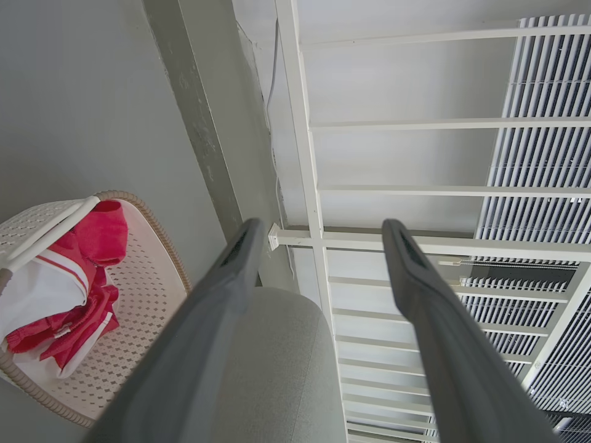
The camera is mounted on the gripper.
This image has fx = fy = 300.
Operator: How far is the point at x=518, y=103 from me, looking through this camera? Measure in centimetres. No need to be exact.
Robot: 67 centimetres.
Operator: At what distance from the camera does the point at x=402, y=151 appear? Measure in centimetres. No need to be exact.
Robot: 100 centimetres.
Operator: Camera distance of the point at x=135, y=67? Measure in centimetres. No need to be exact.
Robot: 55 centimetres.
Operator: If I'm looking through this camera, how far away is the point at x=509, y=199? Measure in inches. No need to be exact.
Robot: 32 inches.
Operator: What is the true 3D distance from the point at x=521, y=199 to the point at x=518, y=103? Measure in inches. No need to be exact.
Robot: 11 inches.
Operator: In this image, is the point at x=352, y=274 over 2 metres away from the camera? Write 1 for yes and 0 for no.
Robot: 0
